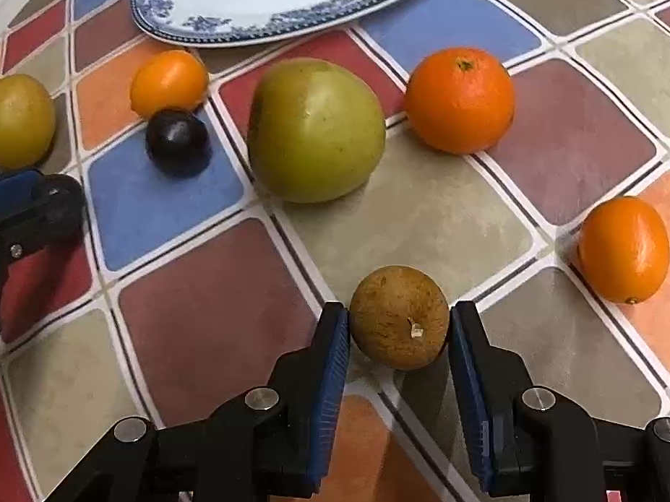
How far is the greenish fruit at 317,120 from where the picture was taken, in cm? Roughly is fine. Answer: about 13 centimeters
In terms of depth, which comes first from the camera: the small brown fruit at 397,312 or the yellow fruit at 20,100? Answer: the small brown fruit
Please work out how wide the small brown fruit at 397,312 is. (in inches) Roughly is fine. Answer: about 1 inch
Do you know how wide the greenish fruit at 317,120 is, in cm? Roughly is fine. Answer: about 4 centimeters
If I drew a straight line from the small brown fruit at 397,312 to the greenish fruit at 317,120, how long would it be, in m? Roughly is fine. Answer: about 0.06 meters
